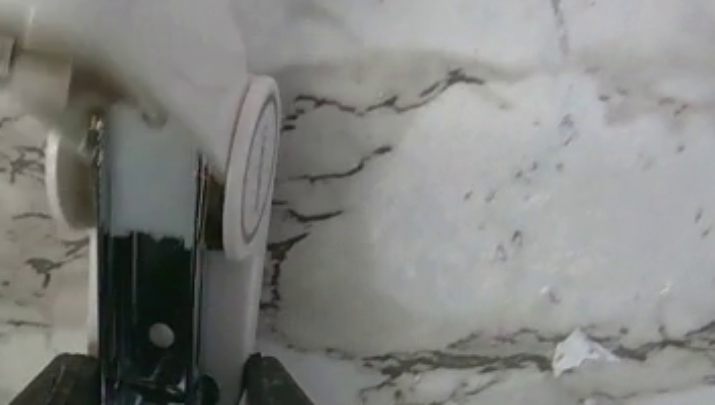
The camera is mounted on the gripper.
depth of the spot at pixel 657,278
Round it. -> Approx. 0.15 m
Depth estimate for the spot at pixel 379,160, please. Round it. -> Approx. 0.14 m
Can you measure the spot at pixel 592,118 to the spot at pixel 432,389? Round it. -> Approx. 0.05 m
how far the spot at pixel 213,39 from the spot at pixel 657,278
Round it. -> Approx. 0.08 m
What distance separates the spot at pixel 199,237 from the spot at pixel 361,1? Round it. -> Approx. 0.04 m
